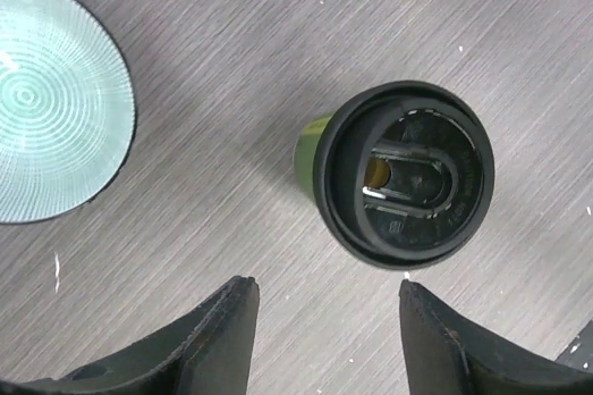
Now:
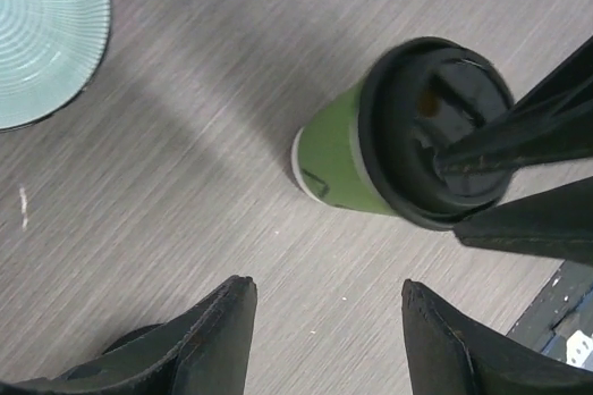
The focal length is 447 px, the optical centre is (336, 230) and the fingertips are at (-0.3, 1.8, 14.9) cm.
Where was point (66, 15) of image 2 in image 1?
[101, 111]
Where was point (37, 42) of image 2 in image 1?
[77, 133]
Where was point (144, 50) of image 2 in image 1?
[171, 133]
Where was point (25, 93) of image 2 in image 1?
[63, 180]
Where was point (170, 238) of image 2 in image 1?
[186, 301]
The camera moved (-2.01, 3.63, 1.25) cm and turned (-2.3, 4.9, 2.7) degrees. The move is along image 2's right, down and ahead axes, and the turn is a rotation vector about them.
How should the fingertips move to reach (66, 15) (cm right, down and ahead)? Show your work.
Match in image 1: (101, 111)
Lens distortion: small
Without the rotation = (101, 111) rotated by (2.3, -4.9, -2.7) degrees = (40, 98)
Parallax in y = 98 - 15 = 83 px
Pixels from centre = 98 - 230 = -132 px
Depth = (focal length · move down - pixels from centre · move ahead) / parallax = (447 · 3.63 - (-132) · 1.25) / 83 = (1622.61 - (-165)) / 83 = 1787.61 / 83 = 21.5 cm
Right of the camera ≈ -13.2 cm
Down from the camera ≈ -10.5 cm
From the fingertips = (right, down, depth) - fingertips = (-13.2, -10.5, 21.5) - (-0.3, 1.8, 14.9) = (-12.9, -12.3, 6.6) cm
If I closed now, would that point be between the fingertips? no
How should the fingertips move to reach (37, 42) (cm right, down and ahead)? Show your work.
Match in image 1: (77, 133)
Lens distortion: small
Without the rotation = (77, 133) rotated by (2.3, -4.9, -2.7) degrees = (15, 122)
Parallax in y = 122 - 42 = 80 px
Pixels from centre = 122 - 230 = -108 px
Depth = (focal length · move down - pixels from centre · move ahead) / parallax = (447 · 3.63 - (-108) · 1.25) / 80 = (1622.61 - (-135)) / 80 = 1757.61 / 80 = 22.0 cm
Right of the camera ≈ -14.9 cm
Down from the camera ≈ -9.4 cm
From the fingertips = (right, down, depth) - fingertips = (-14.9, -9.4, 22.0) - (-0.3, 1.8, 14.9) = (-14.6, -11.2, 7.1) cm
If I closed now, would that point be between the fingertips? no
